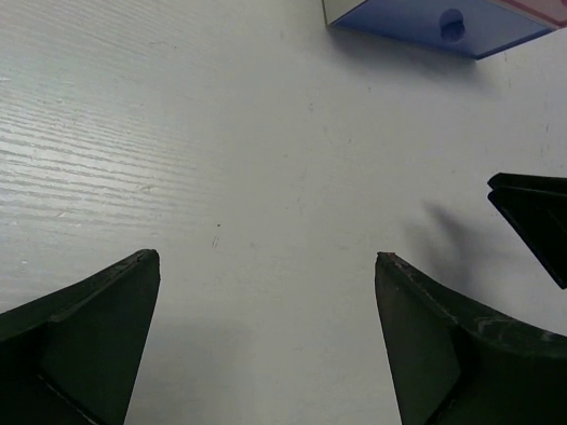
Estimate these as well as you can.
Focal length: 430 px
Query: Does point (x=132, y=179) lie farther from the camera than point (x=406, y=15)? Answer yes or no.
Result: No.
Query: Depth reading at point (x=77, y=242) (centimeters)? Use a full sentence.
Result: Point (x=77, y=242) appears at a camera distance of 20.1 centimeters.
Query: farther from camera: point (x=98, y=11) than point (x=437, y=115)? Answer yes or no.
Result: No.
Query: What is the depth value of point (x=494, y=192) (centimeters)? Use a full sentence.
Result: In this image, the depth of point (x=494, y=192) is roughly 30.4 centimeters.
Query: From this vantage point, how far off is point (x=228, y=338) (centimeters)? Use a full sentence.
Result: The picture puts point (x=228, y=338) at a depth of 24.4 centimeters.
